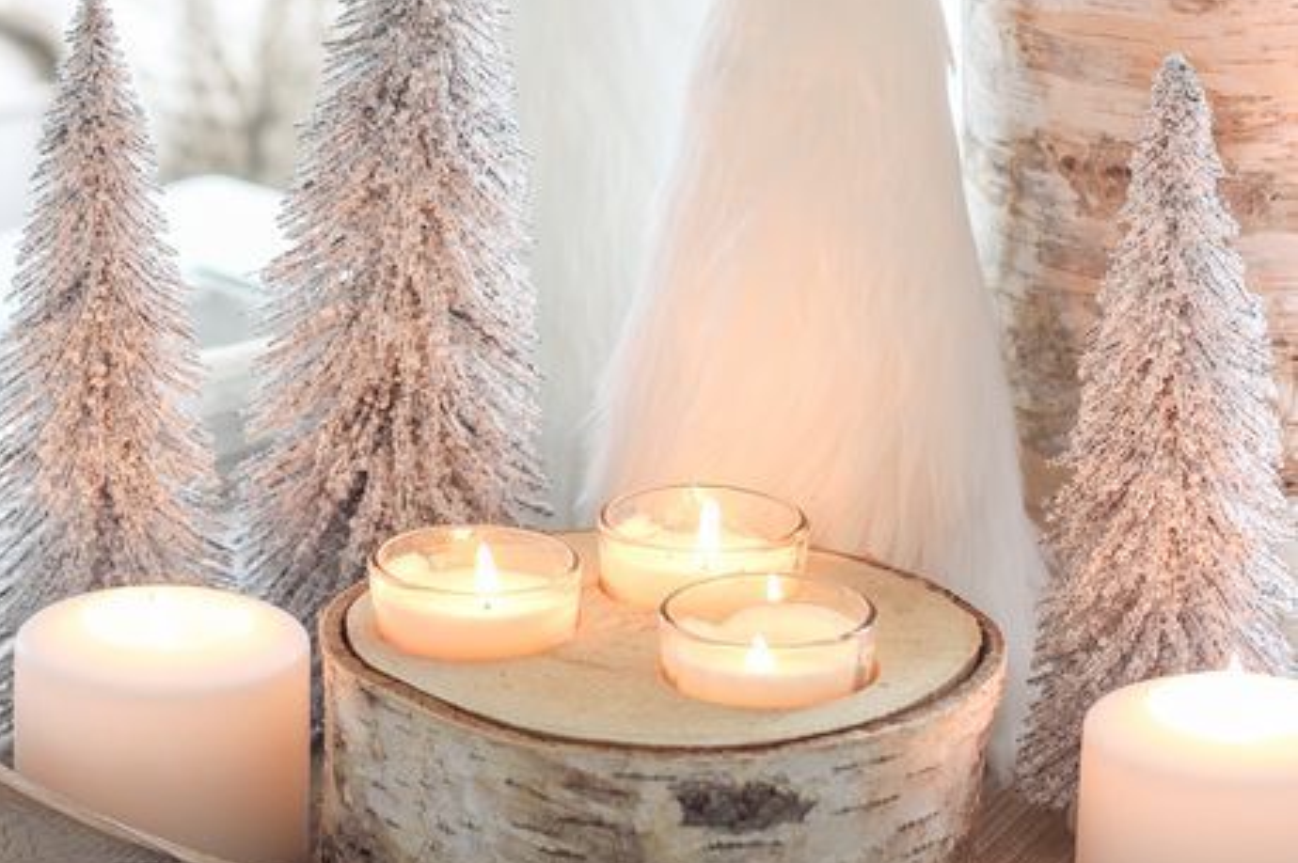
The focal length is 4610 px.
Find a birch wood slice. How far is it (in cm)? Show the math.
Location: (661, 779)
Endpoints: (328, 779), (977, 779)
Size in the image = 977 − 328 = 649 px
Physical size ≈ 15.0 cm
Depth = focal length × physical size / size in the image = 4610 × 15.0 / 649 = 106.5 cm
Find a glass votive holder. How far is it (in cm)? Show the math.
Location: (768, 641)
Endpoints: (658, 641), (876, 644)
Size in the image = √((876 − 658)² + (644 − 641)²) = 218 px
Physical size ≈ 5.1 cm
Depth = focal length × physical size / size in the image = 4610 × 5.1 / 218 = 107.8 cm
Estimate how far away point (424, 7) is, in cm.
117.6
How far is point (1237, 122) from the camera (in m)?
1.207
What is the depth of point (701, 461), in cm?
120.2
